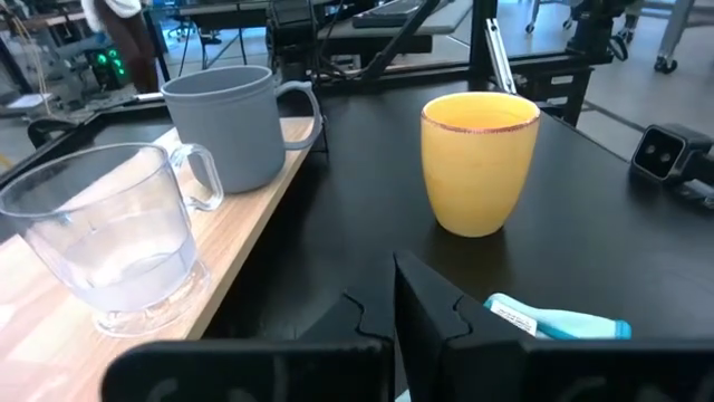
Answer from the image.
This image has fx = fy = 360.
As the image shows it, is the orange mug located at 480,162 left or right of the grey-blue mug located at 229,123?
Right.
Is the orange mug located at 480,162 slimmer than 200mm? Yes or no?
Yes.
